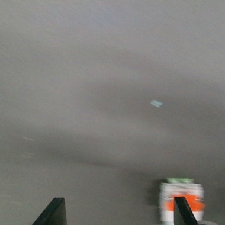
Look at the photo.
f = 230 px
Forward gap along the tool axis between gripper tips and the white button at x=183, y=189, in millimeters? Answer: around 64 mm
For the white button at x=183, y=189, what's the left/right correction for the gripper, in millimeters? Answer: 59 mm to the right
